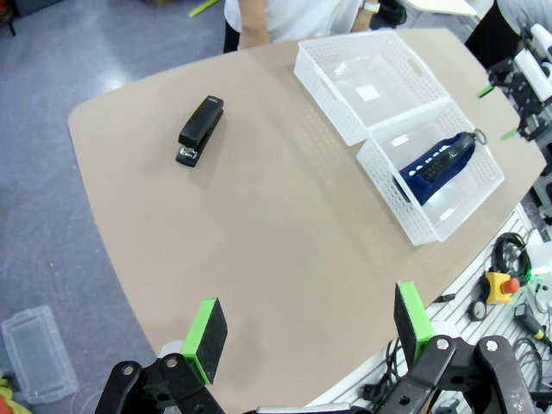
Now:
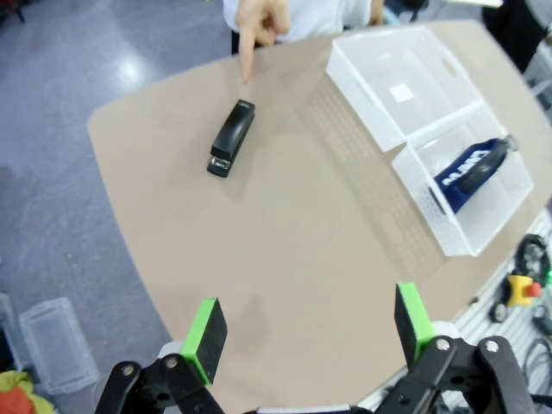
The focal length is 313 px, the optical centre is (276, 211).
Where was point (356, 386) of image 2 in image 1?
[325, 376]
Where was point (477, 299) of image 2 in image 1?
[454, 297]
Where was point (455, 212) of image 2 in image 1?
[421, 200]
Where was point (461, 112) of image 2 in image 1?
[425, 107]
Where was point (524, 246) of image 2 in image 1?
[502, 245]
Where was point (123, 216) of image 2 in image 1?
[96, 202]
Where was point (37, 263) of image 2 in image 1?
[20, 271]
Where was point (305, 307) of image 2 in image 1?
[270, 292]
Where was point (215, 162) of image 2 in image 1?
[183, 152]
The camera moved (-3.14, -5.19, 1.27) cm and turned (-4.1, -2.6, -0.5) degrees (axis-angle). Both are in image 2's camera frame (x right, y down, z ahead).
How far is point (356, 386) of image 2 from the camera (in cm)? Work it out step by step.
Match in image 1: (325, 376)
Lens distortion: too large to triangulate
Depth by eye ≈ 40.5 cm
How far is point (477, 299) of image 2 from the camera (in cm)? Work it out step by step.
Match in image 1: (454, 297)
Lens distortion: too large to triangulate
Depth by eye ≈ 62.1 cm
